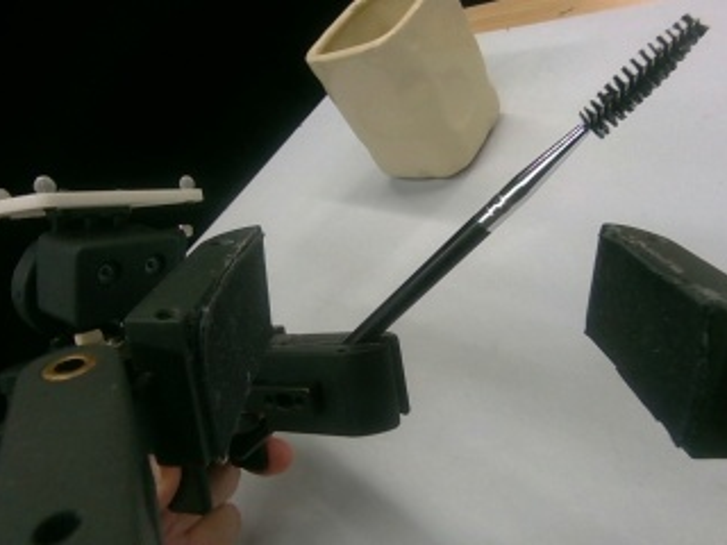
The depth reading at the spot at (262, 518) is 25 centimeters.
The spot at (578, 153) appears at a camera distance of 29 centimeters.
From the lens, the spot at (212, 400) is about 8 centimeters away.
